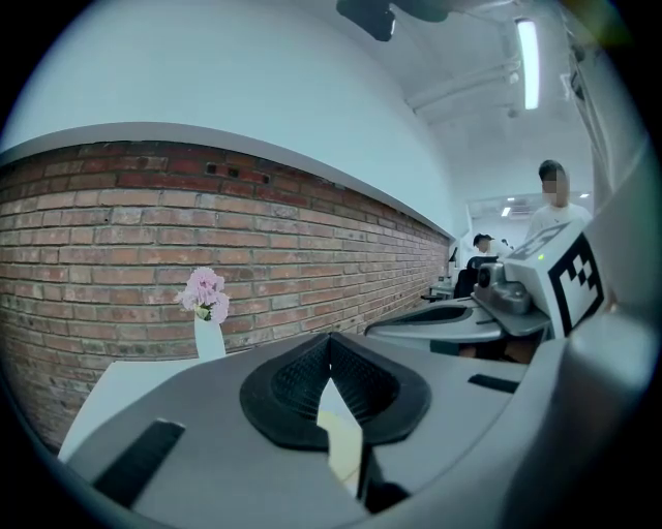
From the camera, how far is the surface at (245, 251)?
Approximately 0.479 m.
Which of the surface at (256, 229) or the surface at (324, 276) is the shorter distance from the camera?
I'd say the surface at (256, 229).
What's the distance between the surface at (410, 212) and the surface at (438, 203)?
Looks like 0.740 m.
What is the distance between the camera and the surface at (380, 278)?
It's 0.950 m away.
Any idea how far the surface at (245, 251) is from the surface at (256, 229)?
Looks like 0.082 m.
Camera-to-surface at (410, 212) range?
Depth: 1.028 m.
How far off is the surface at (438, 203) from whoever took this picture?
The camera is 1.411 m from the surface at (438, 203).
